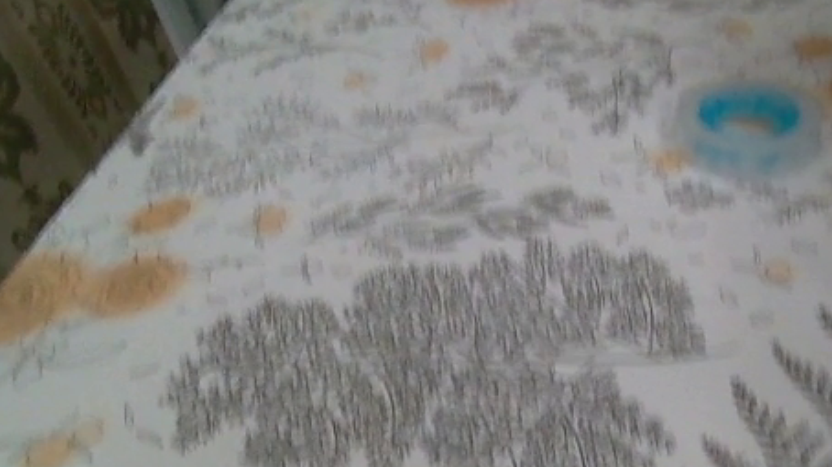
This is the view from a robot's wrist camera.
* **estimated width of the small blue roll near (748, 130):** 0.050 meters
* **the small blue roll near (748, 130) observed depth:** 0.250 meters
